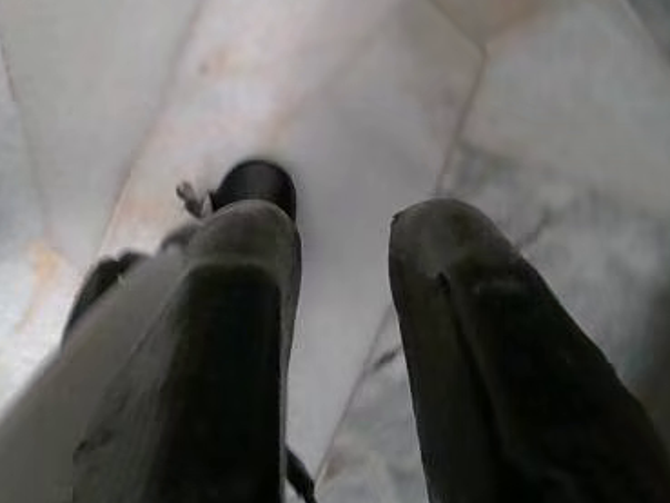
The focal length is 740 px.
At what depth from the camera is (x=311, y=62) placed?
617 millimetres

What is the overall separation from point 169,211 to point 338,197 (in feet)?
0.491

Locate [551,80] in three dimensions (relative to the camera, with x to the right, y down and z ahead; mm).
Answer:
(188, -149, 630)

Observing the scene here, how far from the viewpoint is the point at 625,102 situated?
0.636 metres

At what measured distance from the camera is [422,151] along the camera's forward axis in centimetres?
63.7

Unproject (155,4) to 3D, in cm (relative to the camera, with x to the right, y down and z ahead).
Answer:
(-15.4, -21.1, 60.2)

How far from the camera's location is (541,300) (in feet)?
0.237

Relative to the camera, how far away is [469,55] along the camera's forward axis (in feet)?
2.041

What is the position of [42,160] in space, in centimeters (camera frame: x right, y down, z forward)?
(-25.8, -7.9, 62.5)

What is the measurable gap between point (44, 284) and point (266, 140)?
0.782ft

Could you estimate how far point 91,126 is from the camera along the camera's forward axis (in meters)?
0.620

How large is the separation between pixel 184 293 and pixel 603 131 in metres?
0.634

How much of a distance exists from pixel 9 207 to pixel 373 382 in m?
0.361

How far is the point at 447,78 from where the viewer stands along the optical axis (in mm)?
625

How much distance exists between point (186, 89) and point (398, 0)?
0.652ft

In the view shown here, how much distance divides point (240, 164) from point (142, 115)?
3.76 inches

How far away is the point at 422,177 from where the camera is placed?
25.26 inches

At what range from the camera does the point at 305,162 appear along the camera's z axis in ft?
2.079
